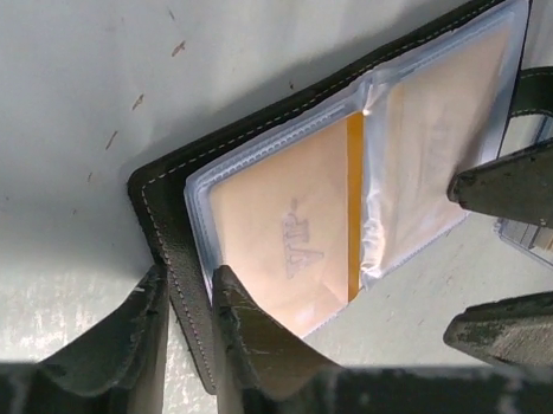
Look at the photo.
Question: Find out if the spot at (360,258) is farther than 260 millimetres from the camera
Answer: No.

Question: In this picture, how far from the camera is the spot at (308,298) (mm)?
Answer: 189

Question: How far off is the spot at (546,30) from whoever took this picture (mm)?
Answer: 219

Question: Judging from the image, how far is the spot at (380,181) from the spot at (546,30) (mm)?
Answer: 98

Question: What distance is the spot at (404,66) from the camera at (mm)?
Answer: 166

